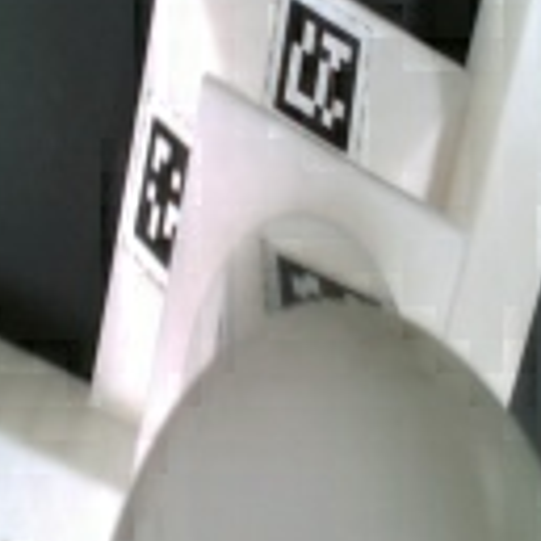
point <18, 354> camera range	196 mm
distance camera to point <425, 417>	67 mm
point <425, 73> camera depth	180 mm
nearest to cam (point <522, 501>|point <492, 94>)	Point <522, 501>
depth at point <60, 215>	193 mm
